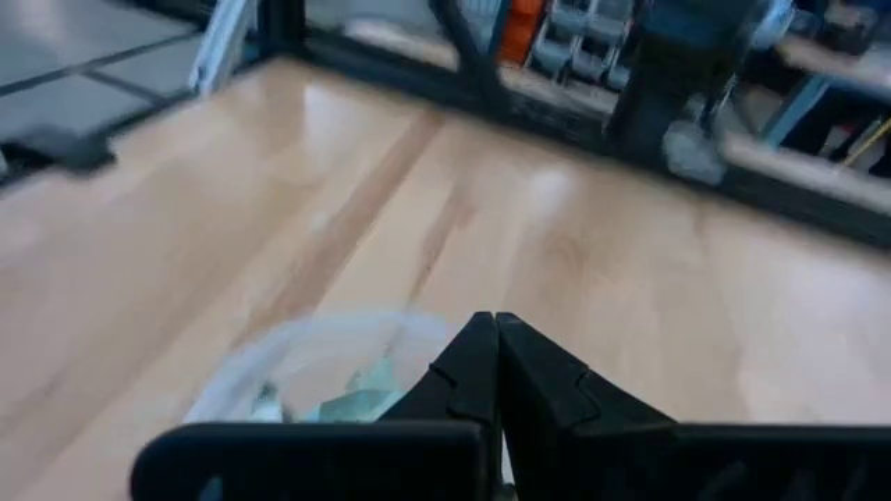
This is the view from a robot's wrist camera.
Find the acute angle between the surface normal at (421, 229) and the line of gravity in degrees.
~0°

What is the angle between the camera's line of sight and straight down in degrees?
~49°

